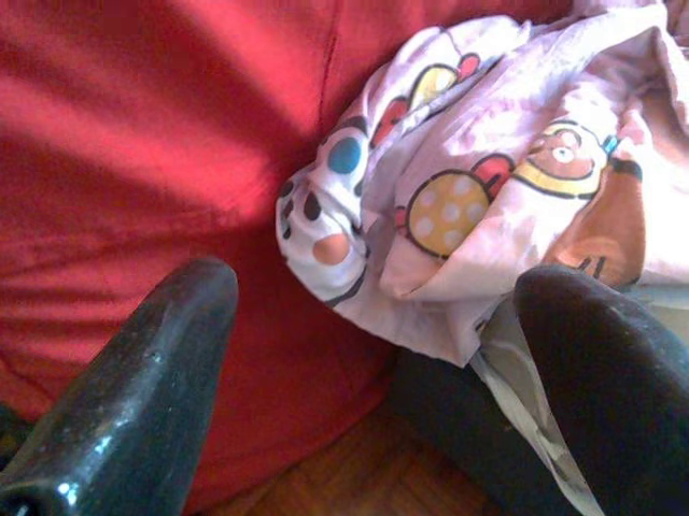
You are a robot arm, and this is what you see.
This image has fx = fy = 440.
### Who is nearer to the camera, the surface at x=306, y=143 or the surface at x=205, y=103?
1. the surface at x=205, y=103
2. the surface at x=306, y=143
1. the surface at x=205, y=103

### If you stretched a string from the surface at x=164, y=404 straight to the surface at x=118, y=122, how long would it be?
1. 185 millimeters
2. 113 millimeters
1. 185 millimeters

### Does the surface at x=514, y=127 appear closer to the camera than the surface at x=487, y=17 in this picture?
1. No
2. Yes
2. Yes

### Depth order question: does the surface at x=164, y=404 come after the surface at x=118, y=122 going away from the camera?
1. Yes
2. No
2. No

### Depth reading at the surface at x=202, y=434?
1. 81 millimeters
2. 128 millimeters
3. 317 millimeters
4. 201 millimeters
1. 81 millimeters

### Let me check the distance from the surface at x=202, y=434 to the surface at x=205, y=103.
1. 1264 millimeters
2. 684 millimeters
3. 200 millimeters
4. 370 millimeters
3. 200 millimeters

